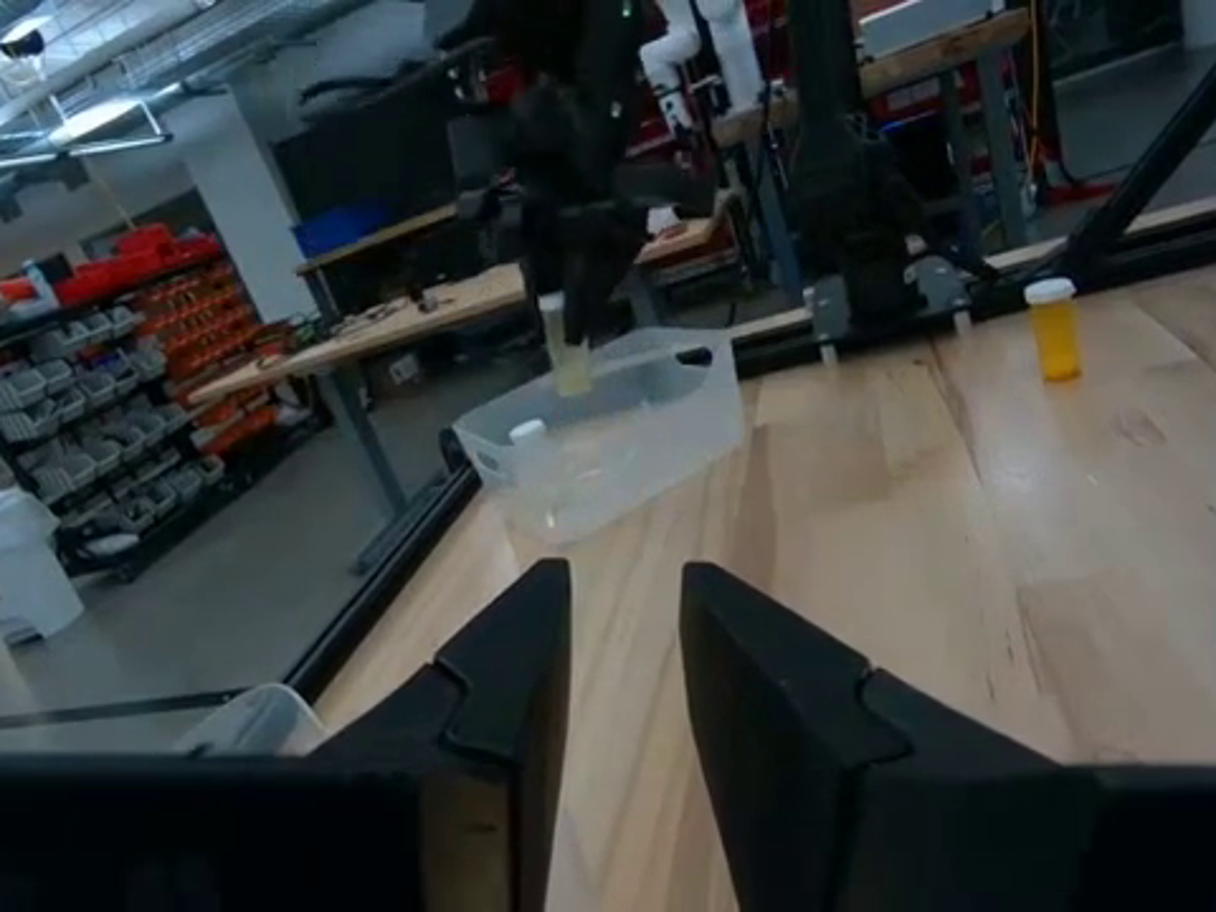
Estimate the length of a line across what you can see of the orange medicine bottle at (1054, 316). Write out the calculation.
Real span ≈ 6.5 cm
Endpoints: (1046, 280), (1069, 378)
Span in the image = √((1069 − 1046)² + (378 − 280)²) = 101 px
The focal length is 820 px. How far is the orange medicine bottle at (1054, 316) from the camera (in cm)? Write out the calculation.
Distance = focal length × real span / span in the image = 820 × 6.5 / 101 = 52.8 cm
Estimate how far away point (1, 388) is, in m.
3.592
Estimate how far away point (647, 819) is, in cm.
32.1
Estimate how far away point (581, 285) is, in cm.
49.1
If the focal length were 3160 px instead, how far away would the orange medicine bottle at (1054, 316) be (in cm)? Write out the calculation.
Distance = focal length × real span / span in the image = 3160 × 6.5 / 101 = 203.4 cm
